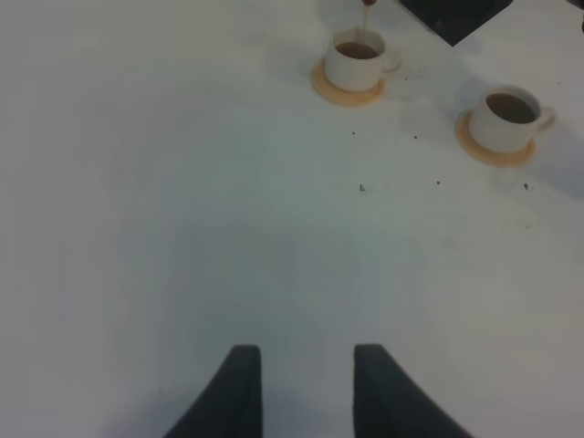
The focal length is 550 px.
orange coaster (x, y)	(320, 84)
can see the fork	No.
